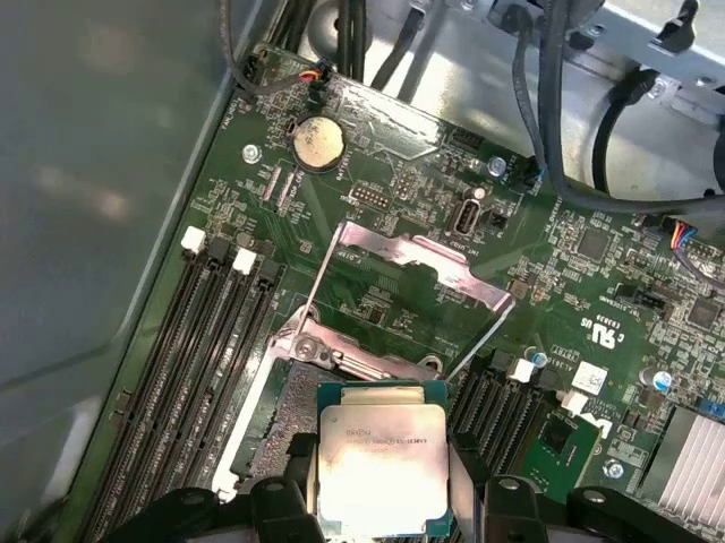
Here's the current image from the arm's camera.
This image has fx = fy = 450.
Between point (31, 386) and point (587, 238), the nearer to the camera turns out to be point (31, 386).
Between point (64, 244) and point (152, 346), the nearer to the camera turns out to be point (64, 244).
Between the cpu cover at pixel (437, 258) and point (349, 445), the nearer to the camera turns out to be point (349, 445).
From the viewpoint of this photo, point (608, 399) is 7.6 inches away.
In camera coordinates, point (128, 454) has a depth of 7.2 inches.
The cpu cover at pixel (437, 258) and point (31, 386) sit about 5.8 inches from each other.
